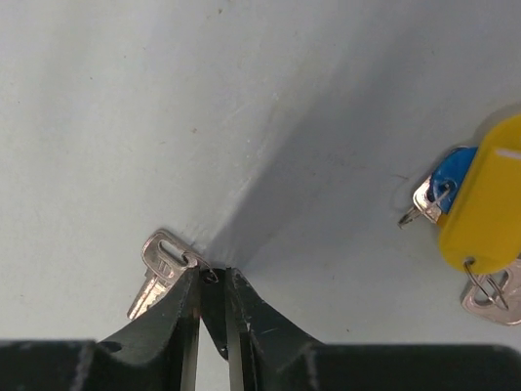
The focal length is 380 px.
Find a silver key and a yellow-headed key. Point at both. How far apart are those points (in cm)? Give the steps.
Silver key: pixel (508, 315), depth ≈ 12.3 cm
Yellow-headed key: pixel (482, 227), depth ≈ 11.0 cm
Offset in the image plane ≈ 3.4 cm
Depth offset = 12.3 - 11.0 = 1.3 cm
Straight-line distance = sqrt(offset in the image plane^2 + depth offset^2) = sqrt(3.4^2 + 1.3^2) = 3.6 cm
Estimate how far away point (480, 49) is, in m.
0.10
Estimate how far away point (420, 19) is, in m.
0.10
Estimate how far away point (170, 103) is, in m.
0.13
